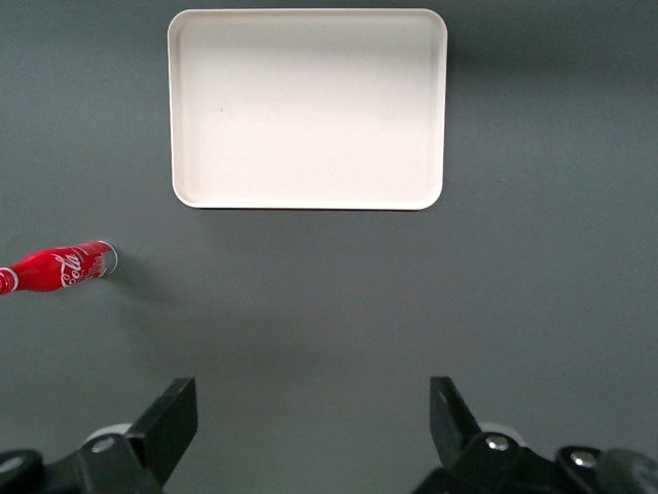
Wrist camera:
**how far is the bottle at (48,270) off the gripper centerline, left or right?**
left by 29.3 cm

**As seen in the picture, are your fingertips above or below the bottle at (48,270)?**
below

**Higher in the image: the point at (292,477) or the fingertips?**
the fingertips

